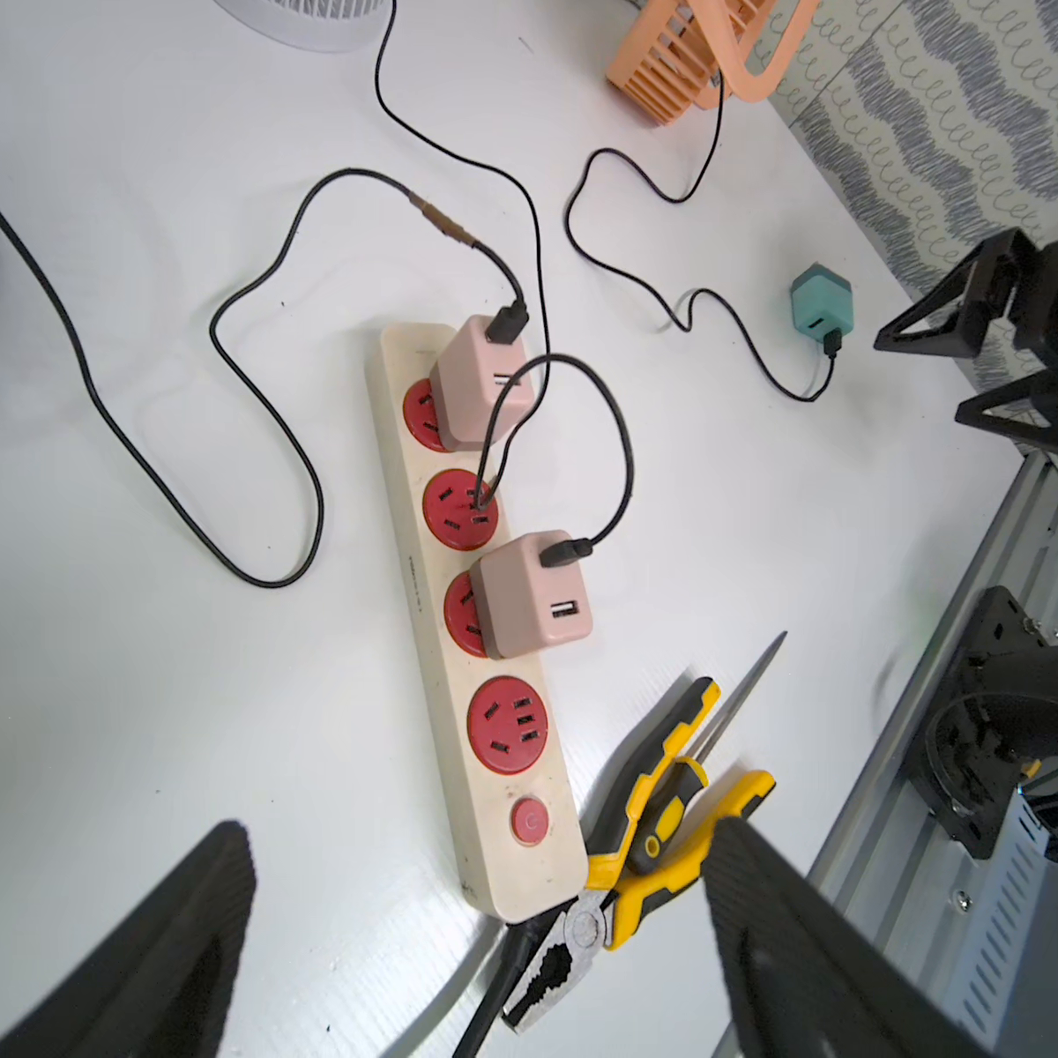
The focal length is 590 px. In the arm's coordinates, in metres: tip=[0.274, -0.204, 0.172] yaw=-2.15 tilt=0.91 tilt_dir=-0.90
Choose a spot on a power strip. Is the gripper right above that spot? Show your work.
Power strip: pixel (488, 699)
Where the gripper would land: (329, 802)
Offset right in the picture ≈ 0.056 m
Offset up in the picture ≈ 0.037 m
Picture right, in the arm's axes = (cos(yaw), sin(yaw)) = (cos(-2.15), sin(-2.15)) = (-0.547, -0.837)
Picture up, in the arm's axes = (-sin(yaw), cos(yaw)) = (0.837, -0.547)
Move = offset right × picture right + offset up × picture up = 0.056 × (-0.547, -0.837) + 0.037 × (0.837, -0.547) = (0.000, -0.067) m
Target = tip + move = (0.274, -0.204) + (0.000, -0.067) = (0.274, -0.271) m
Length of the move = √(0.000² + (-0.067)²) = 0.067 m
Lined up (within 0.02 m)? 0.067 ≥ 0.02, so no
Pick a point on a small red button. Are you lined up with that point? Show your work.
Small red button: pixel (530, 821)
Where the gripper would land: (329, 802)
Offset right in the picture ≈ 0.074 m
Offset up in the picture ≈ -0.007 m
Picture right, in the arm's axes = (cos(yaw), sin(yaw)) = (cos(-2.15), sin(-2.15)) = (-0.547, -0.837)
Picture up, in the arm's axes = (-sin(yaw), cos(yaw)) = (0.837, -0.547)
Move = offset right × picture right + offset up × picture up = 0.074 × (-0.547, -0.837) + (-0.007) × (0.837, -0.547) = (-0.046, -0.058) m
Target = tip + move = (0.274, -0.204) + (-0.046, -0.058) = (0.228, -0.262) m
Length of the move = √((-0.046)² + (-0.058)²) = 0.074 m
Lined up (within 0.02 m)? 0.074 ≥ 0.02, so no
